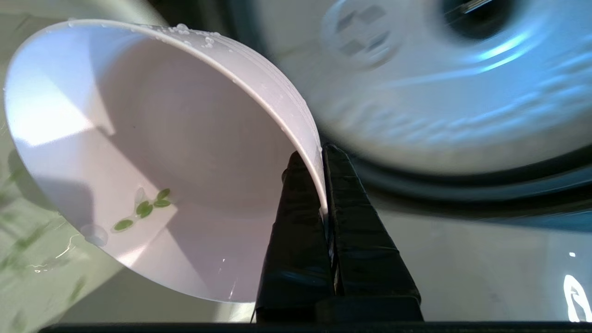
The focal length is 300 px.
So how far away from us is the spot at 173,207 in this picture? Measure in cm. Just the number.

18.7

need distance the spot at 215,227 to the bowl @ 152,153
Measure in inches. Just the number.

2.3

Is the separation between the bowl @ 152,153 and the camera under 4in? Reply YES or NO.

NO

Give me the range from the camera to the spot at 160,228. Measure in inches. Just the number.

7.2

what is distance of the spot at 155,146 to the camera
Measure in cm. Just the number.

16.9

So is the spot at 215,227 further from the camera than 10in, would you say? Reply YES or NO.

NO

